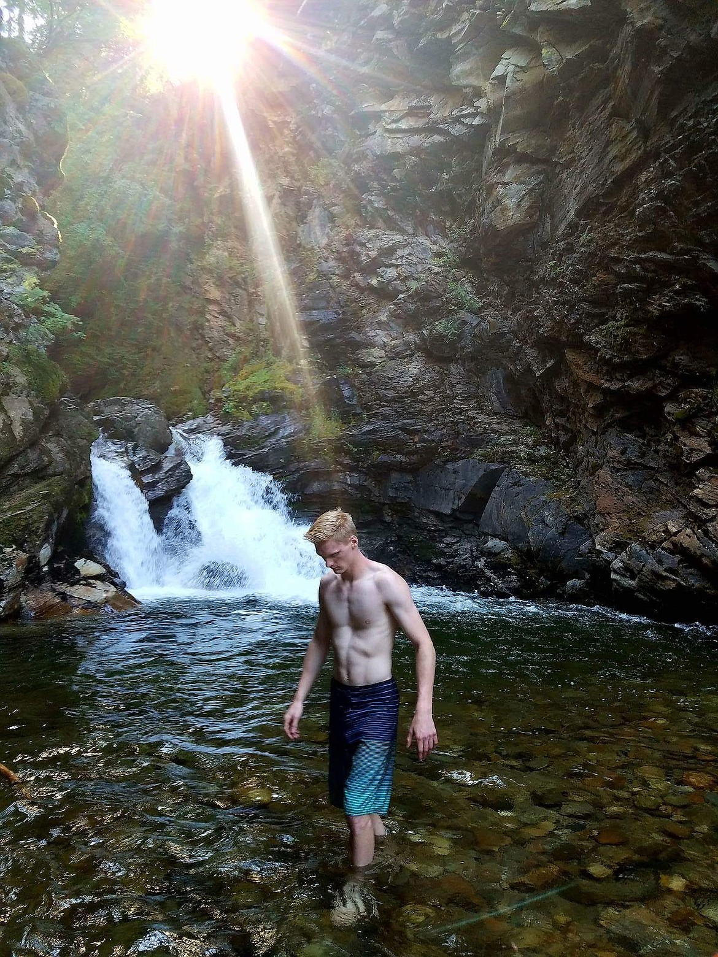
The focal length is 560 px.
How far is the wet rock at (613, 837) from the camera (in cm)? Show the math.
Edges: (595, 837), (627, 839)
Physical size ≈ 20.7 cm
Apparent size = √((627 - 595)² + (839 - 837)²) = 32 px
Distance = focal length × physical size / apparent size = 560 × 20.7 / 32 = 362.2 cm
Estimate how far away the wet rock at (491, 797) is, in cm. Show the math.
Edges: (469, 794), (514, 805)
Physical size ≈ 34.7 cm
Apparent size = √((514 - 469)² + (805 - 794)²) = 46 px
Distance = focal length × physical size / apparent size = 560 × 34.7 / 46 = 422.4 cm
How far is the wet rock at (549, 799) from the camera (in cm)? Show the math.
Edges: (530, 798), (564, 797)
Physical size ≈ 24.9 cm
Apparent size = √((564 - 530)² + (798 - 797)²) = 34 px
Distance = focal length × physical size / apparent size = 560 × 24.9 / 34 = 410.1 cm
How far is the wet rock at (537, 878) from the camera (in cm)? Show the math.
Edges: (508, 884), (564, 874)
Physical size ≈ 32.7 cm
Apparent size = √((564 - 508)² + (884 - 874)²) = 57 px
Distance = focal length × physical size / apparent size = 560 × 32.7 / 57 = 321.3 cm
